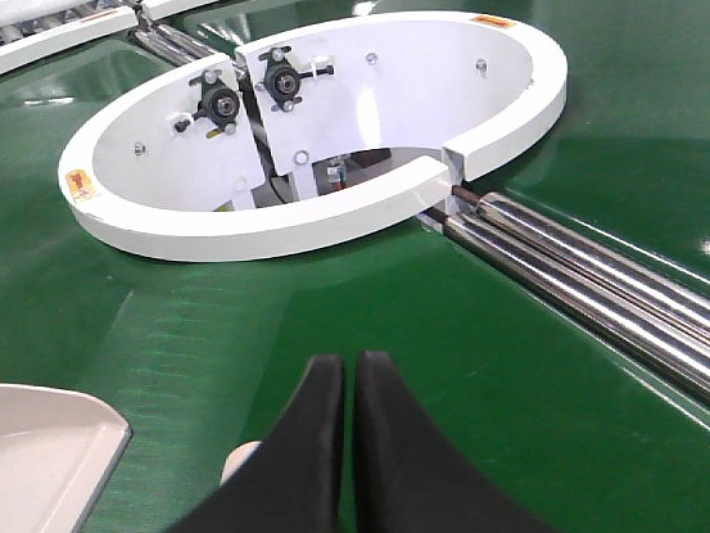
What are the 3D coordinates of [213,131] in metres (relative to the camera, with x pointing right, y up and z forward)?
(-0.226, 0.216, 1.010)

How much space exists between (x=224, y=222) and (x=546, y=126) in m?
0.36

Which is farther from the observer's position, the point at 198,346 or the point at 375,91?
the point at 375,91

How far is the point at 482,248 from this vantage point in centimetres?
56.6

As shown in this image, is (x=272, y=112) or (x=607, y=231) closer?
(x=607, y=231)

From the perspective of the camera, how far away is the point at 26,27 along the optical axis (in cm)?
177.6

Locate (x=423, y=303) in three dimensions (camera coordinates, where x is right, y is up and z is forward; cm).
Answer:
(5.5, -3.0, 51.3)

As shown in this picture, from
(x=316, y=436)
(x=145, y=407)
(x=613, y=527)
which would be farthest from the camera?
(x=145, y=407)

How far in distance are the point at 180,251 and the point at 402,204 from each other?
0.21m

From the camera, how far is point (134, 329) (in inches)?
21.58

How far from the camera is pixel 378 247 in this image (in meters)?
0.58

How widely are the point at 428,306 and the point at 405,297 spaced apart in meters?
0.02

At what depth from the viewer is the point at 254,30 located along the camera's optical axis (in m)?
1.25

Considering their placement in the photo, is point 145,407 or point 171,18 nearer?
point 145,407

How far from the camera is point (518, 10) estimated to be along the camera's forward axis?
107.8 cm

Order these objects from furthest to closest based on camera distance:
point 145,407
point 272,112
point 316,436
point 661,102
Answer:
1. point 272,112
2. point 661,102
3. point 145,407
4. point 316,436

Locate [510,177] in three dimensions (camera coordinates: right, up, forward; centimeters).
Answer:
(15.9, 9.1, 65.1)

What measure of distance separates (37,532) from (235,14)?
1204 mm

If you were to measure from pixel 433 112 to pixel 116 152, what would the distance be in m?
0.50

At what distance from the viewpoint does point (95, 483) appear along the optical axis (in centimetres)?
42.4

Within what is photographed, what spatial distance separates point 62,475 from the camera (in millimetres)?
434

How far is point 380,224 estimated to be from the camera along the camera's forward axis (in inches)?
23.24

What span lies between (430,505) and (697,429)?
1.232ft
